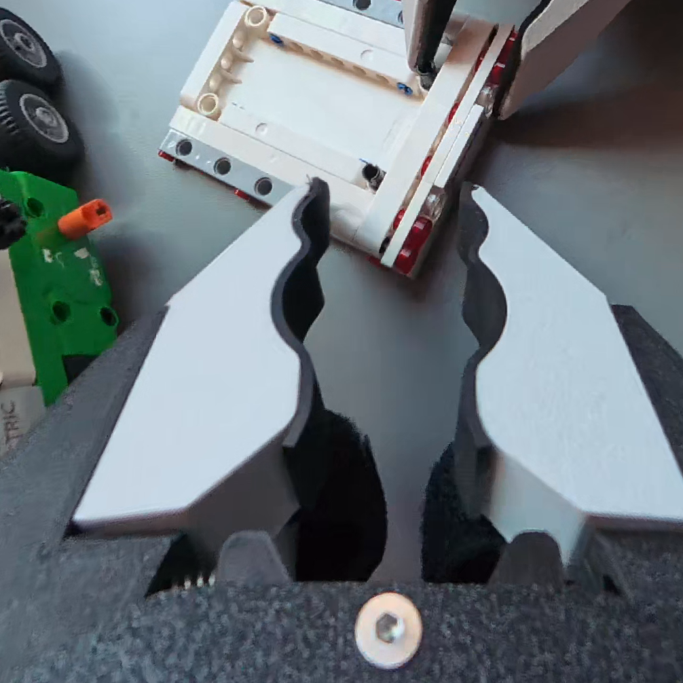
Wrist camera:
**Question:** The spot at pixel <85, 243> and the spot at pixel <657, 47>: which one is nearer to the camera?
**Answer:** the spot at pixel <657, 47>

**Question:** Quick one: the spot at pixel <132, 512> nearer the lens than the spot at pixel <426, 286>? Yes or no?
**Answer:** yes

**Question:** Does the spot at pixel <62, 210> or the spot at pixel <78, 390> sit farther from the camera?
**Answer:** the spot at pixel <62, 210>

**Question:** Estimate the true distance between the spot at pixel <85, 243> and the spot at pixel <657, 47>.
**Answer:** 175 millimetres

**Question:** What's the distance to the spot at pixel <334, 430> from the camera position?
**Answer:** 157 millimetres

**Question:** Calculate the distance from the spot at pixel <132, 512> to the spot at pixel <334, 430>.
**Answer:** 89 millimetres

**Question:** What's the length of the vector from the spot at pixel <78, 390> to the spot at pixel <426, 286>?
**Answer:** 93 millimetres

